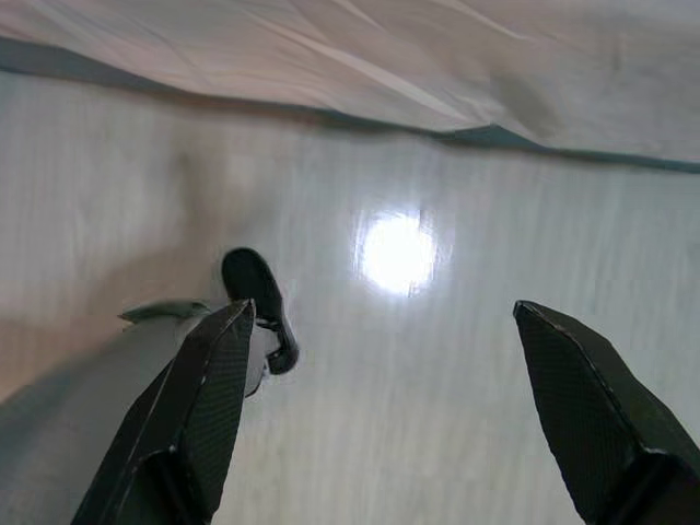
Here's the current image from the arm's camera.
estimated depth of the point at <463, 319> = 68.0 centimeters
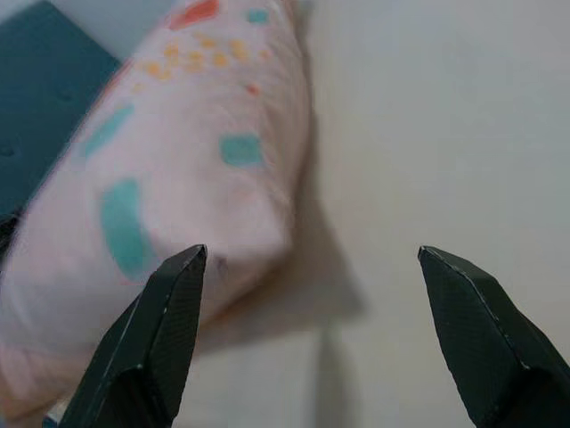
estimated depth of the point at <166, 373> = 7.4 centimeters
